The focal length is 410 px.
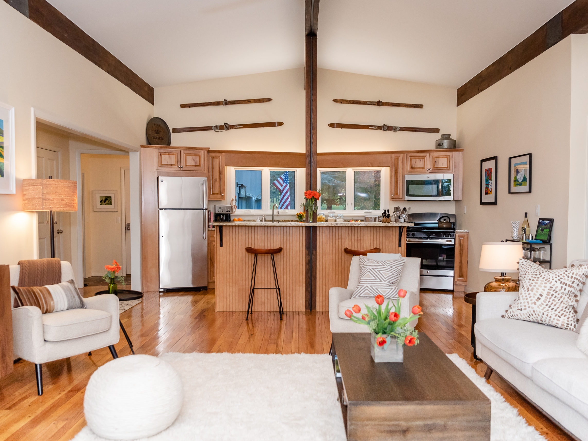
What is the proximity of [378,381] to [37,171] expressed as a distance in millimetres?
4794

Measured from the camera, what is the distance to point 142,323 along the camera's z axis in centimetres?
420

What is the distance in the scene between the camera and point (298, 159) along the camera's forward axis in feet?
22.1

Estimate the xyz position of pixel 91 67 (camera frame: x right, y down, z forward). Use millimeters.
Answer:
(-2260, -1701, 4474)

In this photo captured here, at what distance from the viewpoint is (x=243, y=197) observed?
6833 millimetres

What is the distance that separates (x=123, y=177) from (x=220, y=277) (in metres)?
3.45

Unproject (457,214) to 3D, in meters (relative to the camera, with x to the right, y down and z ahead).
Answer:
(2.59, -0.10, 6.53)

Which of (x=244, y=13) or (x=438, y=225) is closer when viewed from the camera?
(x=244, y=13)

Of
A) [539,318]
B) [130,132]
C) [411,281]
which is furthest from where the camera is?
[130,132]

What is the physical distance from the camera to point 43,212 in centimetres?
535

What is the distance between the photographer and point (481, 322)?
2.87 meters

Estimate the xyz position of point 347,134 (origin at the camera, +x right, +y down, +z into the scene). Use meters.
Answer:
(0.88, -1.42, 6.76)

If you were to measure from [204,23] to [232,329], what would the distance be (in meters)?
3.39

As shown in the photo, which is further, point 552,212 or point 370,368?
point 552,212

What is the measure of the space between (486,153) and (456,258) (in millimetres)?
1563

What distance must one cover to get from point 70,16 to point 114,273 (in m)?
2.57

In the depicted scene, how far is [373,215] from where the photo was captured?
684 cm

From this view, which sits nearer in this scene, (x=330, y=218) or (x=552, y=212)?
(x=552, y=212)

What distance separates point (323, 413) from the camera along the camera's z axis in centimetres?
229

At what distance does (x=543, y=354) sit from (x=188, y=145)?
18.9 ft

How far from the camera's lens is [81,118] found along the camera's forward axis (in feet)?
14.0

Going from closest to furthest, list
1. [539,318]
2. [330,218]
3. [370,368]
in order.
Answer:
[370,368], [539,318], [330,218]

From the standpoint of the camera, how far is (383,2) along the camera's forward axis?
13.9ft
